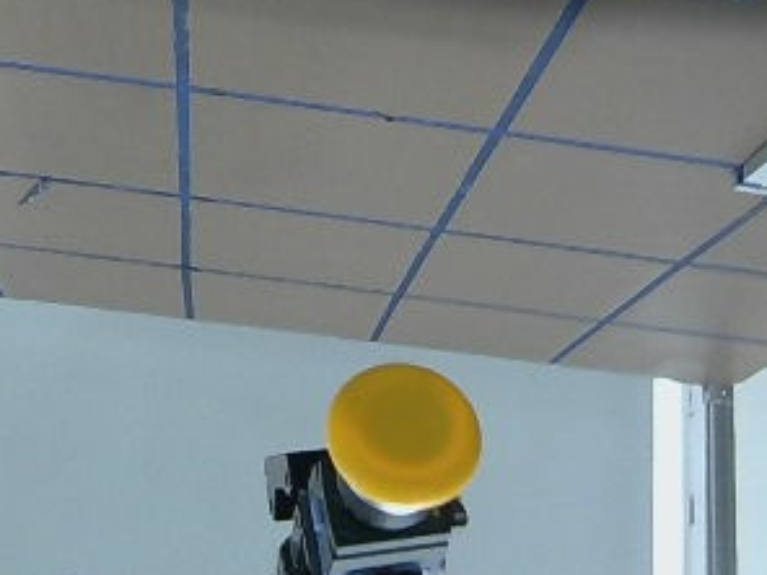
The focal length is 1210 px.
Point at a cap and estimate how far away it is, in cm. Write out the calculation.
Position in the image: (402, 436)
Edges: (327, 437), (480, 437)
Span in pixels = 480 - 327 = 153 px
Actual span ~ 4.7 cm
Depth = focal length * actual span / span in pixels = 1210 * 4.7 / 153 = 37.2 cm
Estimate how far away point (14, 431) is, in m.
2.545
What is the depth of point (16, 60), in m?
0.873
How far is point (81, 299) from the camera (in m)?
1.485
